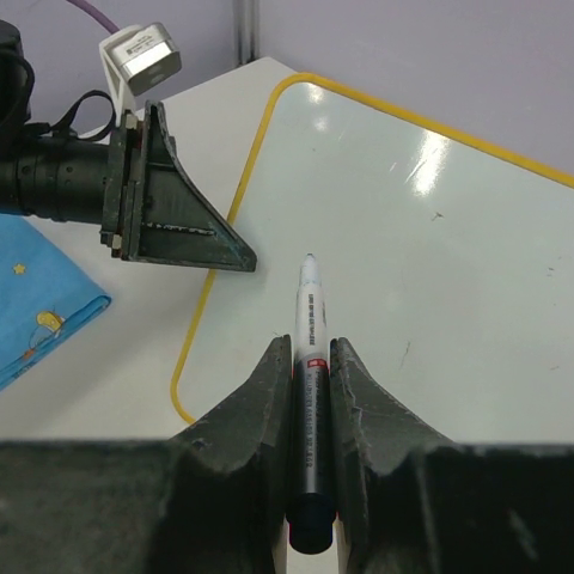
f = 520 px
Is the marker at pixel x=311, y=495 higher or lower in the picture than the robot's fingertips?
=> The marker at pixel x=311, y=495 is lower in the picture.
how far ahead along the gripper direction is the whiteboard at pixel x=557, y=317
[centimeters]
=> Looks like 9.0 cm.
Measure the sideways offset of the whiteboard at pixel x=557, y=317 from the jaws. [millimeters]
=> Should be 138 mm to the right.
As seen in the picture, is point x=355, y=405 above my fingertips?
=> No.
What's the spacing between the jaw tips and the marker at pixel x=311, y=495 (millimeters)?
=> 59 mm, roughly.
